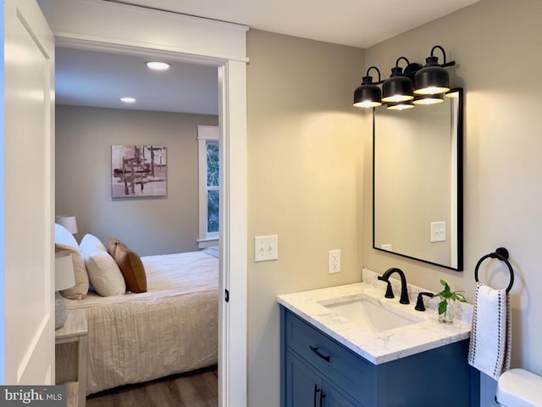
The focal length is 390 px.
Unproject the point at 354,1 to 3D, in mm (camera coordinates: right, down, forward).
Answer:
(334, -808, 1566)

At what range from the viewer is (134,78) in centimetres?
306

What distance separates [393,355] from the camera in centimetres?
138

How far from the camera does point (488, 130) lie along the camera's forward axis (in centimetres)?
156

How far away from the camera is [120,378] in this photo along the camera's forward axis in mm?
2754

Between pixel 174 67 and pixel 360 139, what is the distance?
143cm

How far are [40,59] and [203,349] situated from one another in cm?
237

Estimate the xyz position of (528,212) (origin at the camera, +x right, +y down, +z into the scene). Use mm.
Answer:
(937, 32, 1422)

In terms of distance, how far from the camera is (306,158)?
200cm

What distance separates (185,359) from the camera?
294cm

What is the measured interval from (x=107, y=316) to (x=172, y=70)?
178 cm

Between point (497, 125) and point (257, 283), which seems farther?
point (257, 283)

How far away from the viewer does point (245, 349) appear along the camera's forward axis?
1884mm

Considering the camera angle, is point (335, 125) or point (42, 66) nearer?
point (42, 66)

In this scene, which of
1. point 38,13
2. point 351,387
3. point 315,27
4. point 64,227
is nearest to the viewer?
point 38,13

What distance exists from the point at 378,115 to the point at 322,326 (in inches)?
44.4

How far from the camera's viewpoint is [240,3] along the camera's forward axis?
1571mm

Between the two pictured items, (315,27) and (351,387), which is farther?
(315,27)

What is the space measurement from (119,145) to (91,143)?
1.00 feet

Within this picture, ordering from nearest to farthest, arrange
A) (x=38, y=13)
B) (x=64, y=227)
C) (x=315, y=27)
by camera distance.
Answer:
(x=38, y=13)
(x=315, y=27)
(x=64, y=227)

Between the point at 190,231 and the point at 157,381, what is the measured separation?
2.39 meters

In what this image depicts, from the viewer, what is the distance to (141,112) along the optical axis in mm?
4668

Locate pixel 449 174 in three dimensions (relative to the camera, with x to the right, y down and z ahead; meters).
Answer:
(0.78, -0.13, 1.71)
